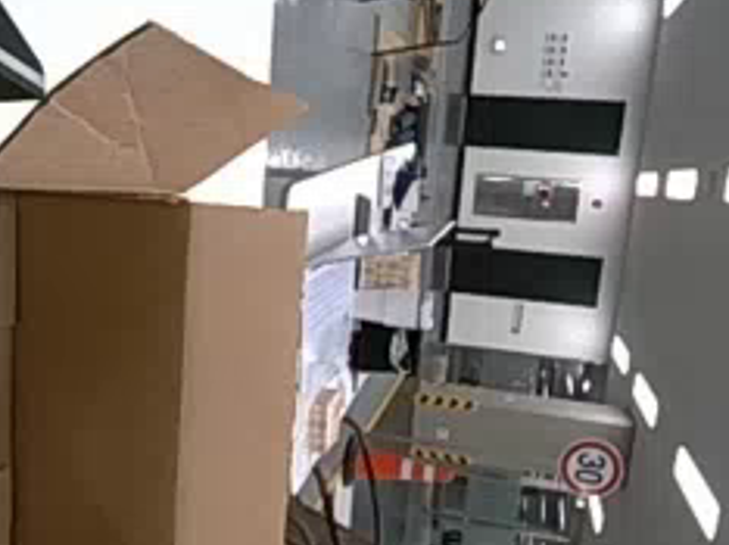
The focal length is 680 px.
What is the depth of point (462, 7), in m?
9.80
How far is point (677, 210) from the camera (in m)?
7.37
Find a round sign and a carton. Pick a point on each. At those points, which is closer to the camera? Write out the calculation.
Round sign: at (590, 462), depth ≈ 493.0 cm
Carton: at (48, 309), depth ≈ 35.3 cm
Compare the depths: 35.3 < 493.0
Closer to the camera: carton
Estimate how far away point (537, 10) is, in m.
9.77
